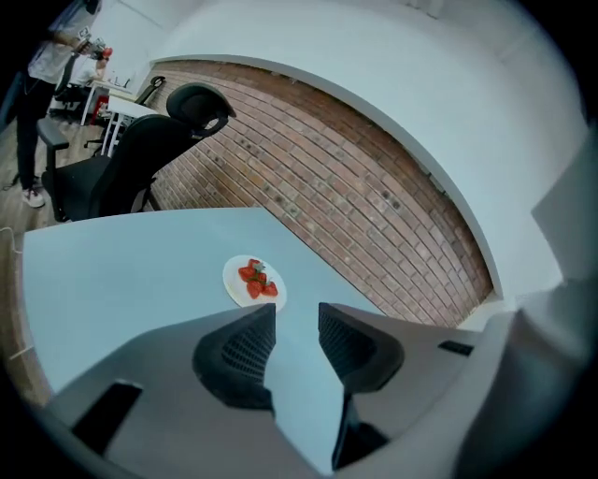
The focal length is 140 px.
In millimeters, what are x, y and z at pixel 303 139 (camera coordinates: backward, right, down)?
(-616, 26, -481)

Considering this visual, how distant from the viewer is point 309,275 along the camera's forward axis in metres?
0.491

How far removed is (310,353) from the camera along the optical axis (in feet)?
0.774

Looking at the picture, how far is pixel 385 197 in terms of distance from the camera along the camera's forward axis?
583 mm

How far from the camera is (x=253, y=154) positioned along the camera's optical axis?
2.241 ft

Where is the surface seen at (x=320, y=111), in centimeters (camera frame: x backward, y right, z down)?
(-56.5, 11.1, -62.9)

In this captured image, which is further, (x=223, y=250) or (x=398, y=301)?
(x=398, y=301)

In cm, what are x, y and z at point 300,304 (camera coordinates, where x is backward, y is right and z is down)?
(-34.0, 0.6, 17.2)

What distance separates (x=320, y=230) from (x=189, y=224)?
1.773ft

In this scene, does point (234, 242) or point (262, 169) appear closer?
point (234, 242)

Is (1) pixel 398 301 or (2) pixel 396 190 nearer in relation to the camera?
(2) pixel 396 190

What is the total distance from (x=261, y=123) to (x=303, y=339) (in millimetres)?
944

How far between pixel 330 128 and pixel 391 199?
448mm

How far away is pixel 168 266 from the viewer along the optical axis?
0.184 m

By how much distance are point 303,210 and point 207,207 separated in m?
0.624

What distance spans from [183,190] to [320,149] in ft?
3.218

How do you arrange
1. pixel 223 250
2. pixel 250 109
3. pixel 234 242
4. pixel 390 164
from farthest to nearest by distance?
pixel 250 109 > pixel 390 164 > pixel 234 242 > pixel 223 250

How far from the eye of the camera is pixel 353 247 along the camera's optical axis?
661 mm

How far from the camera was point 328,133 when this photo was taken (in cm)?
58.2

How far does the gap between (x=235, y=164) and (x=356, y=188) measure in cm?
66.2

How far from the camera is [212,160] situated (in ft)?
2.441

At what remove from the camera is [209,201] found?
2.627ft

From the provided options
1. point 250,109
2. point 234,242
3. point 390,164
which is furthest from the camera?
point 250,109
